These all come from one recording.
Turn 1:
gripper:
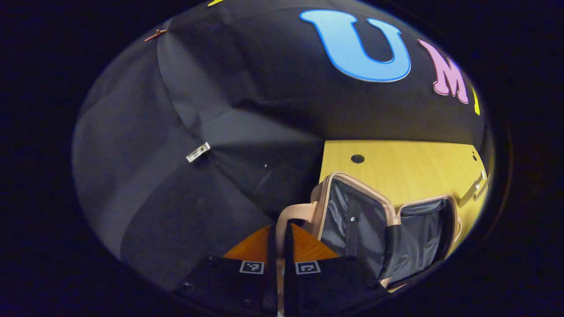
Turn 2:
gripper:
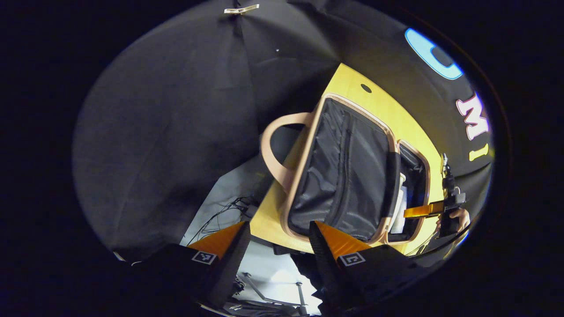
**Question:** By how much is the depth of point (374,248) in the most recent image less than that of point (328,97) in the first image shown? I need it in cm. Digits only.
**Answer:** 30.9

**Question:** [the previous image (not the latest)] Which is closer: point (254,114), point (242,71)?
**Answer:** point (242,71)

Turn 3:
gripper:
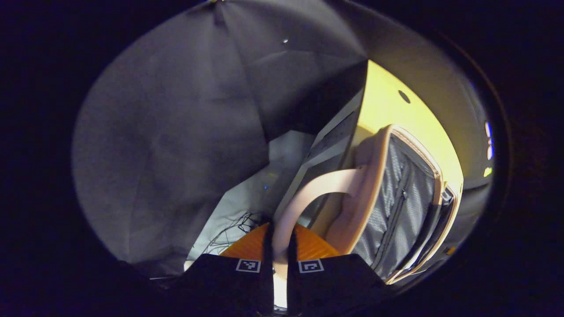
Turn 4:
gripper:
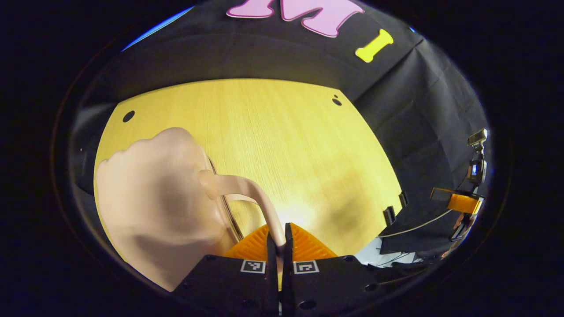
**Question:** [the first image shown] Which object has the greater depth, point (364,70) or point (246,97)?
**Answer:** point (246,97)

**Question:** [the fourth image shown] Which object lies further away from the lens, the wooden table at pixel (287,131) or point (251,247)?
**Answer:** wooden table at pixel (287,131)

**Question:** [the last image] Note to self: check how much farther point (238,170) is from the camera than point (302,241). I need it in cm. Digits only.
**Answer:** 22.2

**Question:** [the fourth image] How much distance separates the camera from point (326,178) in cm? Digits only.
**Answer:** 39.1

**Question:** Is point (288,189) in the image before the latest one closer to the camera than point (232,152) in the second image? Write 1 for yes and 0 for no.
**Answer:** 0

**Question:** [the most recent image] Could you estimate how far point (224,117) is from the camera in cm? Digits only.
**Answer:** 36.8

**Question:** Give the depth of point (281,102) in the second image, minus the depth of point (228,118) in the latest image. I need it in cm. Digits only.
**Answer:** 34.0

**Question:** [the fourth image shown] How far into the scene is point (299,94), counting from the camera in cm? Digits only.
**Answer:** 52.2

